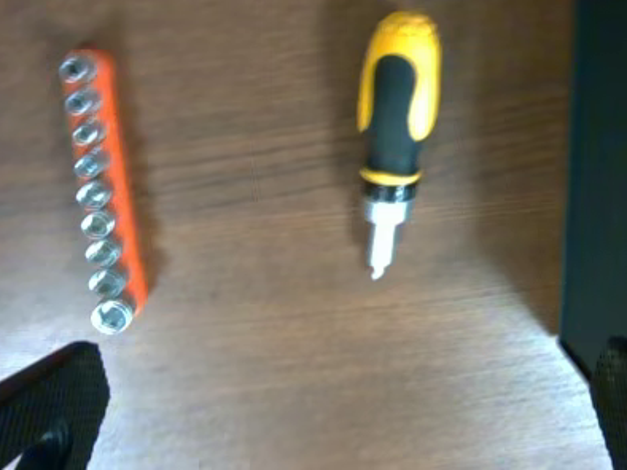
(1) To get to the yellow-and-black screwdriver handle at 400,86, must the orange socket rail at 116,281 move right or left in the picture?
Solution: Right
(2) On screen, must the yellow-and-black screwdriver handle at 400,86 move down or up to reach the orange socket rail at 116,281?
Solution: Down
(3) width of the yellow-and-black screwdriver handle at 400,86 more than 2.9 inches?
Solution: Nope
